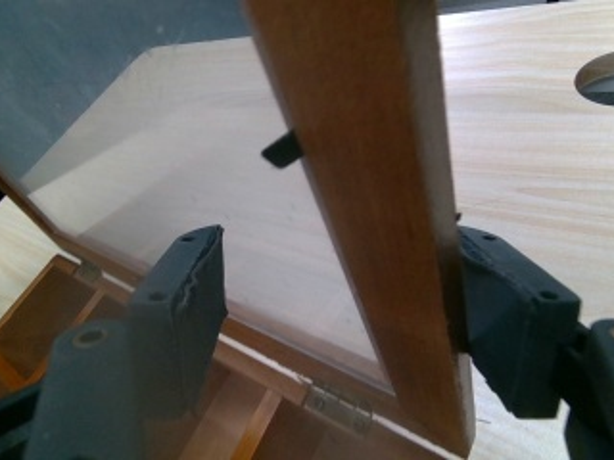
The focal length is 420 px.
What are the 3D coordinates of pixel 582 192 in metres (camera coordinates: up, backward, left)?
(0.019, -0.211, -0.139)

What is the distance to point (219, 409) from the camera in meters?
0.217

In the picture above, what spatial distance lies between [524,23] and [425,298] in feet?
1.030

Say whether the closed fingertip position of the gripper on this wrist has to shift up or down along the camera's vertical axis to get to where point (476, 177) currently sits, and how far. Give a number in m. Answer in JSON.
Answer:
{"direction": "up", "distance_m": 0.037}

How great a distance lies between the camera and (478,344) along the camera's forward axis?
8.2 centimetres

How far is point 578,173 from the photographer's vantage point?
218 millimetres

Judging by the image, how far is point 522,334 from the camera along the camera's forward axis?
6.8 centimetres

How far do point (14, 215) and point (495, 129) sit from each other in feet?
1.530

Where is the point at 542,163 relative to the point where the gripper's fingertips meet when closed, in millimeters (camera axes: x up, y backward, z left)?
(43, -117, -122)

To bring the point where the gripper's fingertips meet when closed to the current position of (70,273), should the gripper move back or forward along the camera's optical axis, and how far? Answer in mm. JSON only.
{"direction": "forward", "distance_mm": 145}

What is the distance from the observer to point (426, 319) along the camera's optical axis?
2.99 inches

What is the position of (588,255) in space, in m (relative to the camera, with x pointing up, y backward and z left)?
(-0.012, -0.192, -0.129)

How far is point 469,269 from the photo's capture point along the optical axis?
8.3cm

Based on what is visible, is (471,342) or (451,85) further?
(451,85)

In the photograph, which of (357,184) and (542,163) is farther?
(542,163)

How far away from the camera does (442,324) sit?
2.92 inches

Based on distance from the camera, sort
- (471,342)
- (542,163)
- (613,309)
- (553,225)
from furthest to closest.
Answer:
(542,163)
(553,225)
(613,309)
(471,342)

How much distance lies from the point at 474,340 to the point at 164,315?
0.059m

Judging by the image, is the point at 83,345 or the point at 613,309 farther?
the point at 613,309

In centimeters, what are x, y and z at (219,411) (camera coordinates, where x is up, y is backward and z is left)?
(-9.5, -21.6, 4.6)

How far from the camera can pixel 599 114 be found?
0.770 ft

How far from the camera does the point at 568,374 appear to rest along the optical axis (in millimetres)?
66

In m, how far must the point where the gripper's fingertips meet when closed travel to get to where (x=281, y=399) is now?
0.073

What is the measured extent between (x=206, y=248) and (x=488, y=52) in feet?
0.960

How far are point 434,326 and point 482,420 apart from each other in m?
0.123

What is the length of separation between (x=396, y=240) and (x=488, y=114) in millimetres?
236

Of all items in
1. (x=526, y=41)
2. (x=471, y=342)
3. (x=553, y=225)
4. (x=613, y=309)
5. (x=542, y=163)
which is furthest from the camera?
(x=526, y=41)
